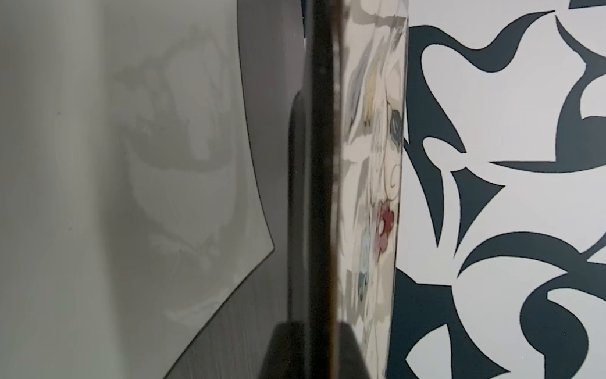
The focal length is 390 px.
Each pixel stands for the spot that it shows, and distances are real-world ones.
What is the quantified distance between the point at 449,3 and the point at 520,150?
18.9cm

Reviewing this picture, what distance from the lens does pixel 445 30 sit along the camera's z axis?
1.472 feet

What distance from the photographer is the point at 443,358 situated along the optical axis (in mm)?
598

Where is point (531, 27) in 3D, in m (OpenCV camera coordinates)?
(0.263, -0.175, 0.421)

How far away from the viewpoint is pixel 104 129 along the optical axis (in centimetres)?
16.8

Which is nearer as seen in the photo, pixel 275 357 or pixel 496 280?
pixel 275 357

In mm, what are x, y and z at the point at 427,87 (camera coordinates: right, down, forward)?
(158, -122, 477)

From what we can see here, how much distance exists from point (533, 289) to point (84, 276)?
535 mm

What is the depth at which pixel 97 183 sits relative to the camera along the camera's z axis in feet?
0.552

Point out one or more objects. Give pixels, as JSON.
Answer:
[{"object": "cream flowered square plate", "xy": [378, 153]}, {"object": "plain white square plate", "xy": [10, 94]}]

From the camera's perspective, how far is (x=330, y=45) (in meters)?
0.062

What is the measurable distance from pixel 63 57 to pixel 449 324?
0.568 m

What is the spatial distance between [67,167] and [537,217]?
51.4cm

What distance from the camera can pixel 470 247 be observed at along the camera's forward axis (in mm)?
531

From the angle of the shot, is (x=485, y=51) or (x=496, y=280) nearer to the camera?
(x=485, y=51)

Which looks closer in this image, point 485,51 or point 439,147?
point 485,51

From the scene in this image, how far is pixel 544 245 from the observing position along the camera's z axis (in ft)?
1.646

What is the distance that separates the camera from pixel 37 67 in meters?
0.138
